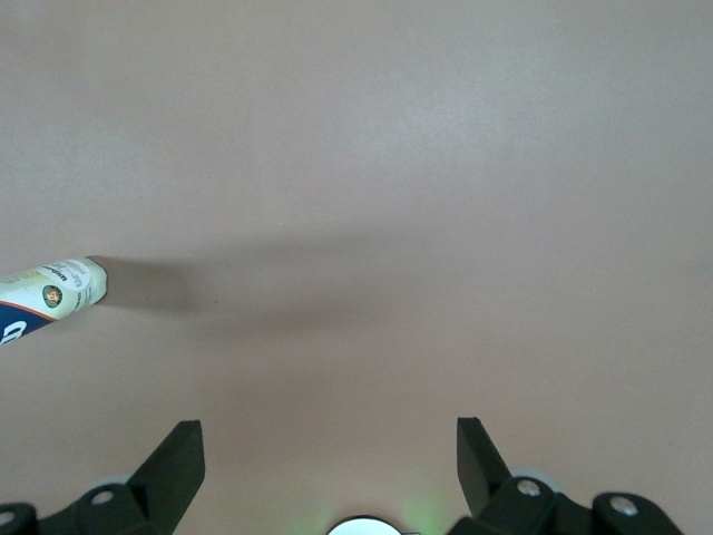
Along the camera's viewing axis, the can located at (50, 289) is 51.2cm out.
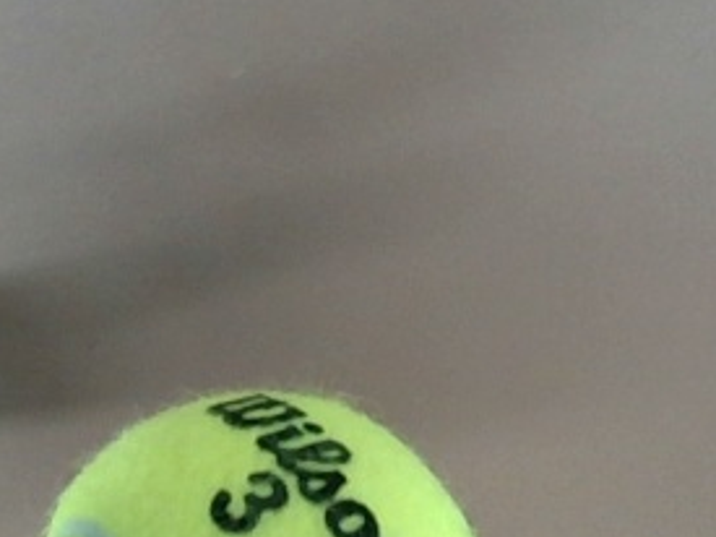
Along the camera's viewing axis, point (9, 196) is 42.8cm out.
